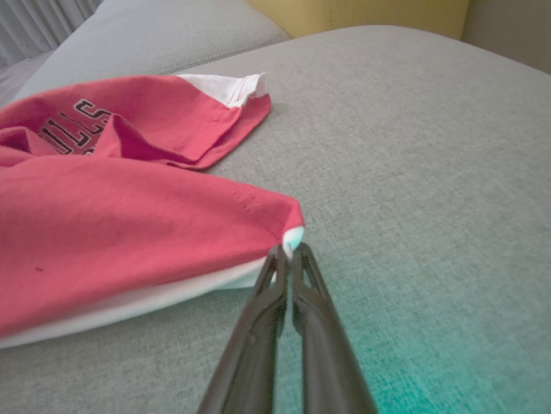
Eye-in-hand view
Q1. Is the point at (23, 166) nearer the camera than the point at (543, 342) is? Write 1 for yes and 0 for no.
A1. 0

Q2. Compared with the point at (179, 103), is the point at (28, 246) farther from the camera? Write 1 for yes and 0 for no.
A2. 0

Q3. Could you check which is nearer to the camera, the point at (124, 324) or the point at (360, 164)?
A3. the point at (124, 324)

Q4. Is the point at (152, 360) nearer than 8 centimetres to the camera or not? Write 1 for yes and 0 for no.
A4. 0

